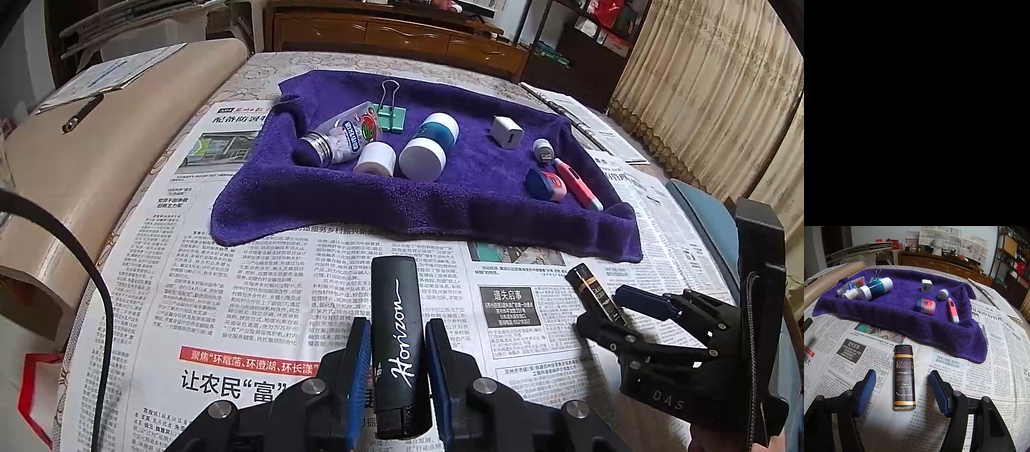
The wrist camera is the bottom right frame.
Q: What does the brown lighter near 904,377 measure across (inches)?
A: Close to 0.9 in.
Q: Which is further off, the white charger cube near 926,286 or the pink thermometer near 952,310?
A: The white charger cube, I'd say.
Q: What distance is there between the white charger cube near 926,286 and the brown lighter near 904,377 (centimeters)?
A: It comes to 20.8 cm.
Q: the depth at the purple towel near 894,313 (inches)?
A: 5.5 in or so.
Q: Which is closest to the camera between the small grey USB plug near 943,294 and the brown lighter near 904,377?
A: Closer: the brown lighter
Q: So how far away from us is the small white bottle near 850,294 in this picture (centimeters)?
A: The depth is 19.3 cm.
